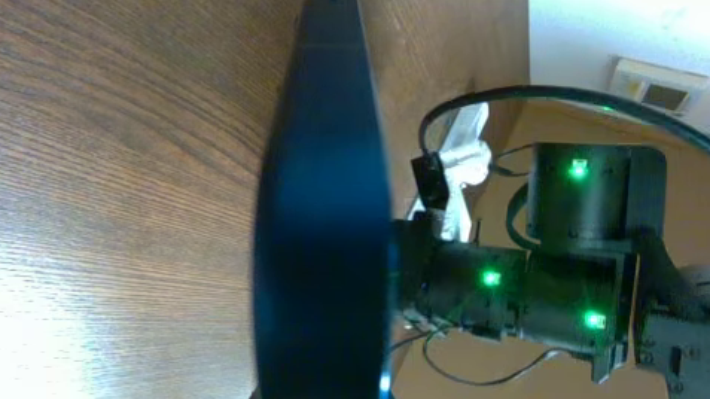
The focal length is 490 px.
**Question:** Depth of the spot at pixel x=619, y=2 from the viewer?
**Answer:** It's about 65 cm away.

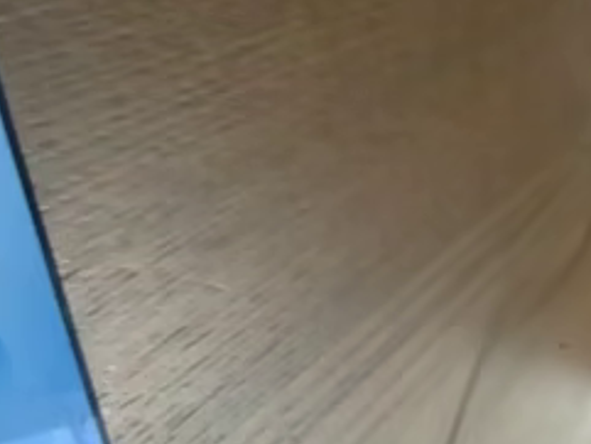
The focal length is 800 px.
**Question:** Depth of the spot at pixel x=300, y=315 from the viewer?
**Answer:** It's about 18 cm away.

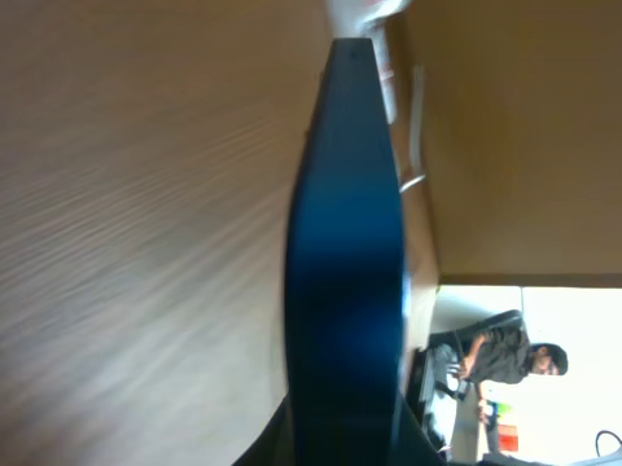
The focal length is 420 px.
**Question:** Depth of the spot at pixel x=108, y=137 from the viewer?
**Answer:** It's about 16 cm away.

